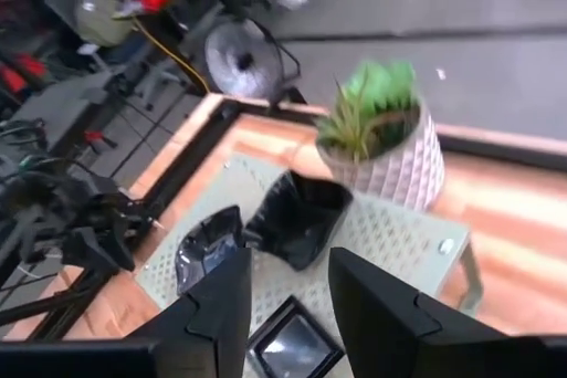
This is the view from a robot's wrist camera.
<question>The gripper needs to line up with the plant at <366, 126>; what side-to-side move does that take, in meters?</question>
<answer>0.098 meters right.</answer>
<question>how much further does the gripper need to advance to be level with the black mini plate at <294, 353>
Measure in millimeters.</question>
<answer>117 millimeters.</answer>
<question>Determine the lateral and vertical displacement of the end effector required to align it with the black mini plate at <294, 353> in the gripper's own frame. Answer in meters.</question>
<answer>0.015 meters right and 0.149 meters down.</answer>
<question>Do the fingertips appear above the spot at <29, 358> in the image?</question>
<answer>Yes.</answer>
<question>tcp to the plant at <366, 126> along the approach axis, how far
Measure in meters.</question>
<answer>0.280 meters.</answer>
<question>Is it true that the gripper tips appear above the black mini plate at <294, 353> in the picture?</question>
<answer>Yes.</answer>
